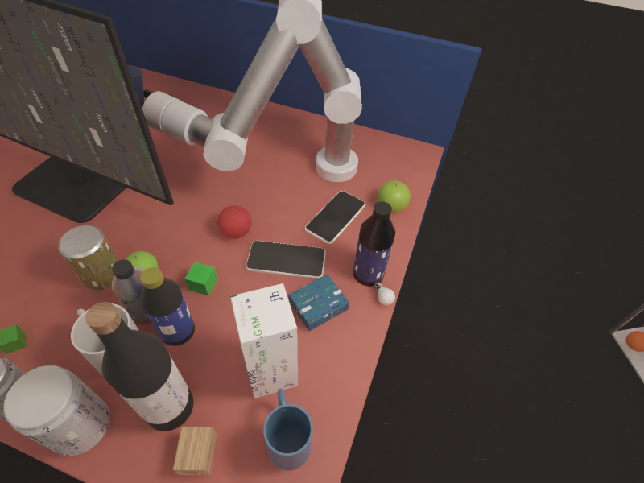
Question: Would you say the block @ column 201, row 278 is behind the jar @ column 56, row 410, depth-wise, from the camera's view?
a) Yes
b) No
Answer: a

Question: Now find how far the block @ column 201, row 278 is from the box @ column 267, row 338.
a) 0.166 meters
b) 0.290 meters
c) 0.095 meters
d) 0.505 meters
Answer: b

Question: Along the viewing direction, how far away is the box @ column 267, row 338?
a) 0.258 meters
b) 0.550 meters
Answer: b

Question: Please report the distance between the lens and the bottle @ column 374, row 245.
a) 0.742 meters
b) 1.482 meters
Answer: a

